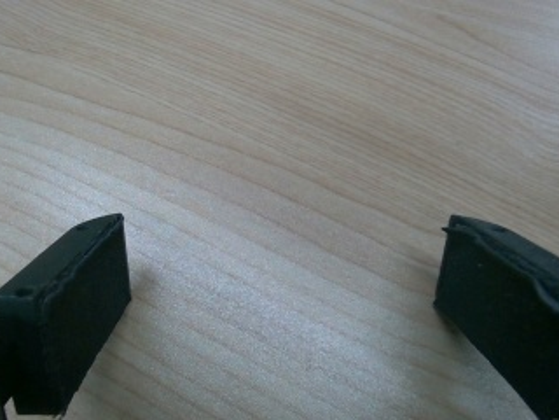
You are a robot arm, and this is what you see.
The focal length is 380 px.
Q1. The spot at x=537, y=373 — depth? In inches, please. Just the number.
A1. 2.5

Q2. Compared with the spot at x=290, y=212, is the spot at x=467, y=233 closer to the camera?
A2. yes

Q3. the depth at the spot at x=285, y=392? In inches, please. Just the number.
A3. 3.6

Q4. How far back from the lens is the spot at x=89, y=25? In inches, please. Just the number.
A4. 5.8

